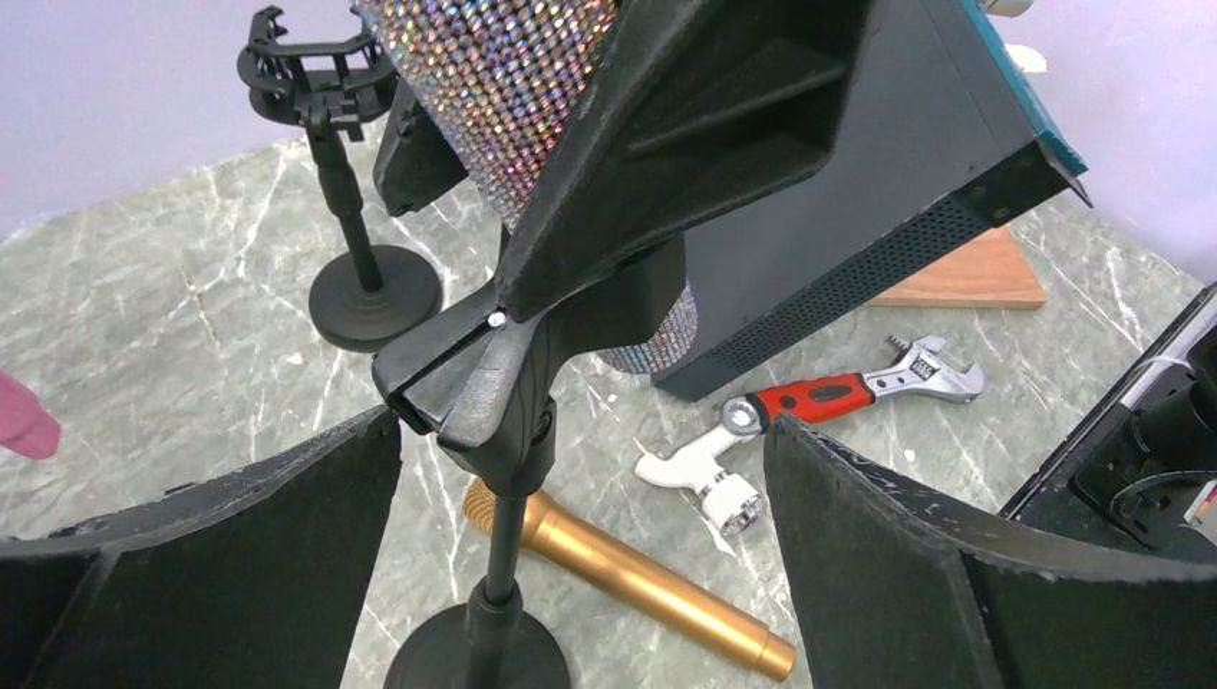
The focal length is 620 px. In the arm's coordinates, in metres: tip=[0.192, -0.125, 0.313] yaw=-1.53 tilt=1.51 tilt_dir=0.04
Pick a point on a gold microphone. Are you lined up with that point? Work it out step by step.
Gold microphone: at (623, 573)
Going straight down, the gripper lands at: (559, 651)
Offset right in the picture ≈ 0.039 m
Offset up in the picture ≈ 0.041 m
Picture right, in the arm's axes = (cos(yaw), sin(yaw)) = (cos(-1.53), sin(-1.53)) = (0.041, -0.999)
Picture up, in the arm's axes = (-sin(yaw), cos(yaw)) = (0.999, 0.041)
Move = offset right × picture right + offset up × picture up = 0.039 × (0.041, -0.999) + 0.041 × (0.999, 0.041) = (0.043, -0.037) m
Target = tip + move = (0.192, -0.125) + (0.043, -0.037) = (0.235, -0.162) m
Distance to move = √(0.043² + (-0.037)²) = 0.057 m
Lined up (within 0.02 m)? 0.057 ≥ 0.02, so no
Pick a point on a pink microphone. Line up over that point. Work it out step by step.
Pink microphone: at (32, 429)
Going straight down, the gripper lands at: (559, 651)
Offset right in the picture ≈ -0.280 m
Offset up in the picture ≈ 0.076 m
Picture right, in the arm's axes = (cos(yaw), sin(yaw)) = (cos(-1.53), sin(-1.53)) = (0.041, -0.999)
Picture up, in the arm's axes = (-sin(yaw), cos(yaw)) = (0.999, 0.041)
Move = offset right × picture right + offset up × picture up = -0.280 × (0.041, -0.999) + 0.076 × (0.999, 0.041) = (0.064, 0.283) m
Target = tip + move = (0.192, -0.125) + (0.064, 0.283) = (0.256, 0.158) m
Distance to move = √(0.064² + 0.283²) = 0.290 m
Lined up to begin with (within 0.02 m)? 0.290 ≥ 0.02, so no
